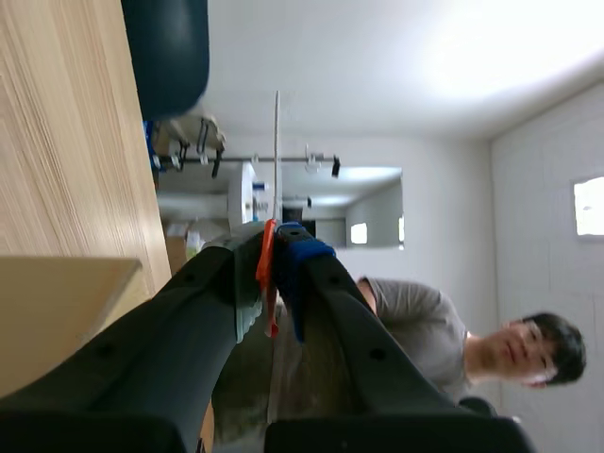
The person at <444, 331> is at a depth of 93.0 centimetres.
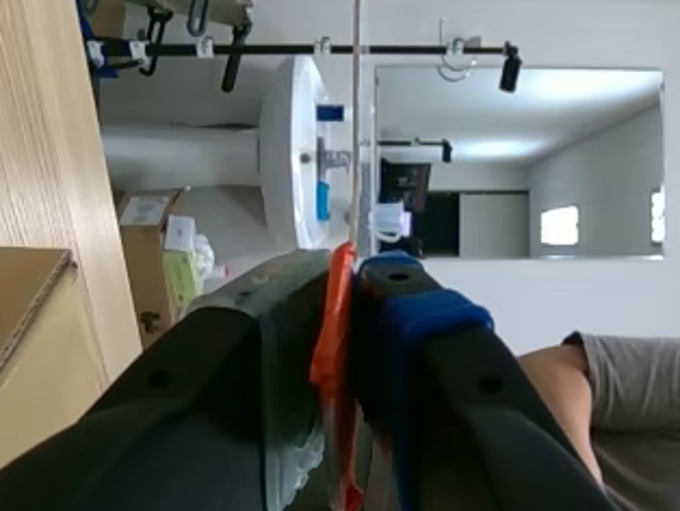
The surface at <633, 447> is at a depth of 93.6 centimetres.
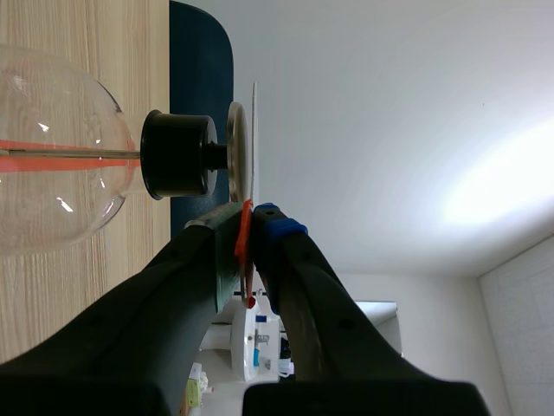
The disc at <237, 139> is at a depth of 13.1 centimetres.
